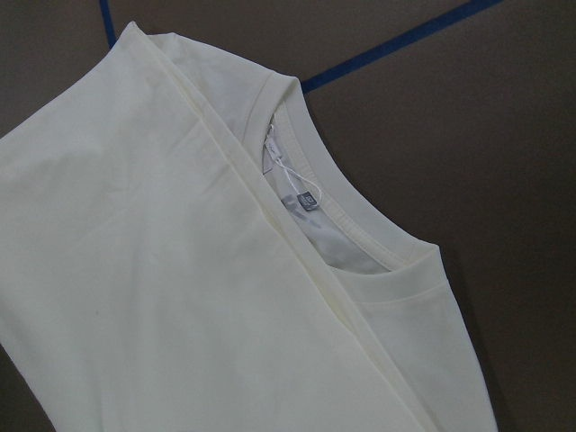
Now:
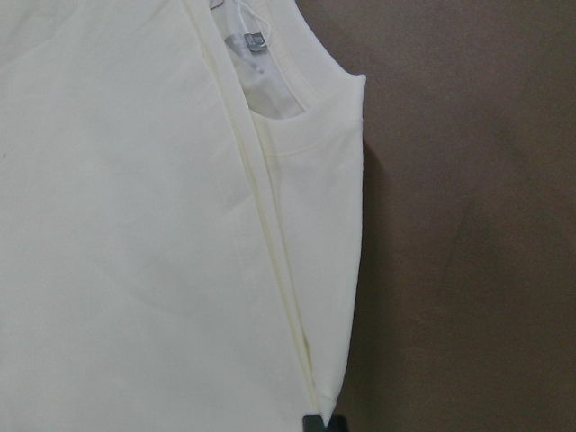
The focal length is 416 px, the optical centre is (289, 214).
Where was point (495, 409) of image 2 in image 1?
out of view
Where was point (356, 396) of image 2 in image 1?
out of view
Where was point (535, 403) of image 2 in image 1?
out of view
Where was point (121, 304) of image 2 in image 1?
[141, 365]
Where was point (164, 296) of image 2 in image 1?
[173, 367]
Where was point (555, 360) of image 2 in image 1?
out of view
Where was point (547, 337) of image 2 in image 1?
out of view
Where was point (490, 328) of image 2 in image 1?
out of view
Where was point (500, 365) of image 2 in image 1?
out of view
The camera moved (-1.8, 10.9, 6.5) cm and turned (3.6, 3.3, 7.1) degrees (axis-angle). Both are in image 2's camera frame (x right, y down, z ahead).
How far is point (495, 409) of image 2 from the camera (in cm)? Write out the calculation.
Same point in image 1: out of view, so can't triangulate
Depth ≈ 20.0 cm
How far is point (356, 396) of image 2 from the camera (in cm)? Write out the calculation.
Same point in image 1: out of view, so can't triangulate
Depth ≈ 22.3 cm
